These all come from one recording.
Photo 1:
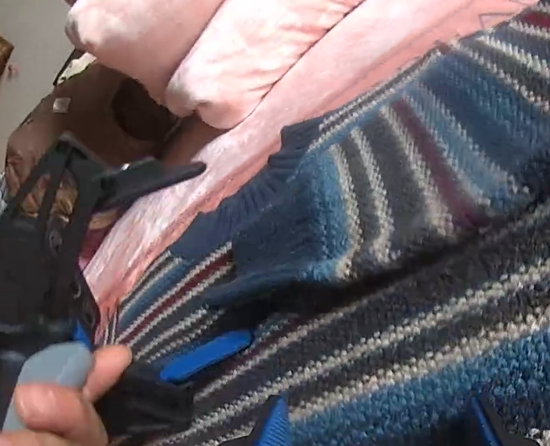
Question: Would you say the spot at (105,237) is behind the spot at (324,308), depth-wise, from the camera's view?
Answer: Yep.

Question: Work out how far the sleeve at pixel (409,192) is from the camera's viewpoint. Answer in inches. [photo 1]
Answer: Around 6.7 in.

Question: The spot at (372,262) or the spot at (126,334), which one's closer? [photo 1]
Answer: I'd say the spot at (372,262).

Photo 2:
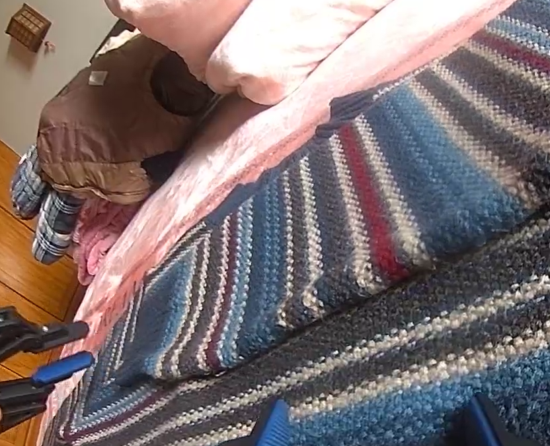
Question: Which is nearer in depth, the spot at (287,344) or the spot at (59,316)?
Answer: Closer: the spot at (287,344)

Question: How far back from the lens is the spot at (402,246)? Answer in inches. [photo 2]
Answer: 5.7 in.

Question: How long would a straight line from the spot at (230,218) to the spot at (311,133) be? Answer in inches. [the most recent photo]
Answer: My estimate is 4.7 in.

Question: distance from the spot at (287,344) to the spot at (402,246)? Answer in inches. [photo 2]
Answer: About 3.0 in, straight-line.

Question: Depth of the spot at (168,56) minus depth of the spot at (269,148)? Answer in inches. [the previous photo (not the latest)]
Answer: Looks like 6.4 in.

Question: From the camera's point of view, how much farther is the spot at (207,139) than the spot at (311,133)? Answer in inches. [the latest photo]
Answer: 14.9 in farther.

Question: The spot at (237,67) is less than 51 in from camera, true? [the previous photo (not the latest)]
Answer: Yep.

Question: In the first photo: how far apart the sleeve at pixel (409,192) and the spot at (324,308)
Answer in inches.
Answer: Estimated: 2.6 in.

